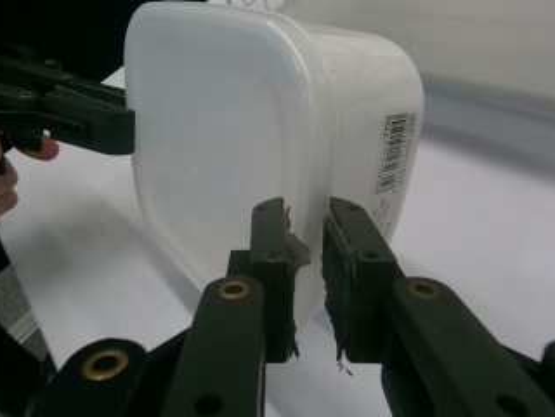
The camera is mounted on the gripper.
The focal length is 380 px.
**how far away is the container @ <254, 112> from the camera in this shot
Measure in centimetres.**
approximately 13.1 centimetres

**Which sits in front relative to the camera, the spot at <71, 266> or the spot at <427, 292>?**
the spot at <427, 292>

**Between the spot at <302, 63> and the spot at <476, 284>, which is nearer the lens?**
the spot at <302, 63>

**i need the depth for the spot at <66, 106>
Measure in centimetres.**
approximately 17.4 centimetres

**Work out how far the spot at <115, 188> is from the camera's viewpoint. Measure in centimetres.**
approximately 32.6 centimetres

**How far is the spot at <122, 178> from me, looking through this camera? Measure in centimetres.**
approximately 33.2 centimetres

